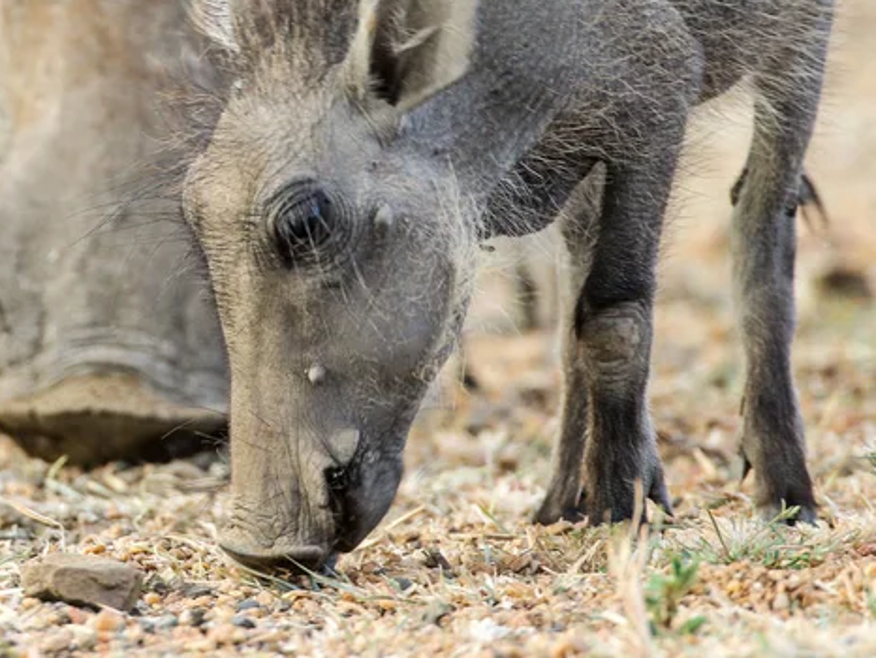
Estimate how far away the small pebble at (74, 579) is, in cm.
591.0
